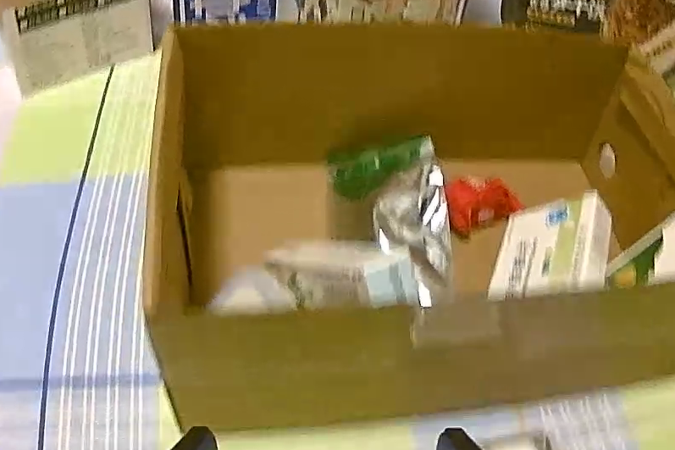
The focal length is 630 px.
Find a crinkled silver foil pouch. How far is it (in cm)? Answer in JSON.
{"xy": [414, 224], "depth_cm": 38.4}
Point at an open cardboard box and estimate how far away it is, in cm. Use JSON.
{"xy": [427, 342], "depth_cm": 27.9}
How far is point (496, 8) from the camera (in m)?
0.623
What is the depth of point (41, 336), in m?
0.360
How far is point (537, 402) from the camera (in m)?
0.372
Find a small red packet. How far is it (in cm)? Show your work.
Position in the image: (482, 202)
Edge pixels: (469, 177), (490, 224)
Apparent size = sqrt((490 - 469)**2 + (224 - 177)**2) = 51 px
Real size ~ 3.7 cm
Depth = focal length * real size / apparent size = 630 * 3.7 / 51 = 45.7 cm
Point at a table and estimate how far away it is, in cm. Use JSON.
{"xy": [3, 275], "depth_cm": 38.0}
